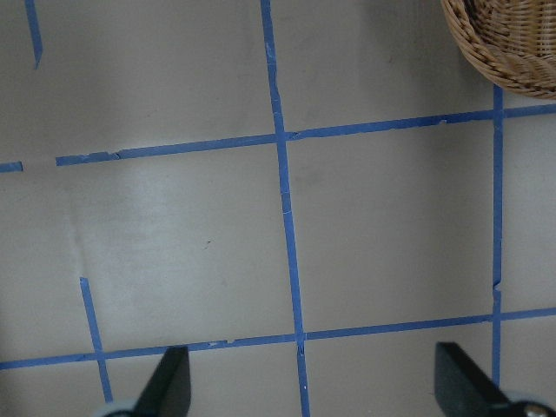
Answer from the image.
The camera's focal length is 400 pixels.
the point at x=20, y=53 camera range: 42.2 centimetres
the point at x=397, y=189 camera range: 45.2 centimetres
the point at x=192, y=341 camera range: 49.0 centimetres
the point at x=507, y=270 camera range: 47.3 centimetres
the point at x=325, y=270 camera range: 47.1 centimetres
